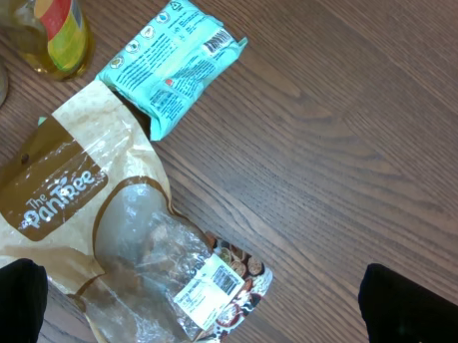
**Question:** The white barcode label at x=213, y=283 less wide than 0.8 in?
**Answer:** nope

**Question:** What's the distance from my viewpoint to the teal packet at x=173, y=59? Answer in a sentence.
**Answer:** From the look of it, the teal packet at x=173, y=59 is 10.8 in from the camera.

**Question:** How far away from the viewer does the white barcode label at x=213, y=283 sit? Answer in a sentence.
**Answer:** The estimated depth of the white barcode label at x=213, y=283 from the camera is 10.0 in.

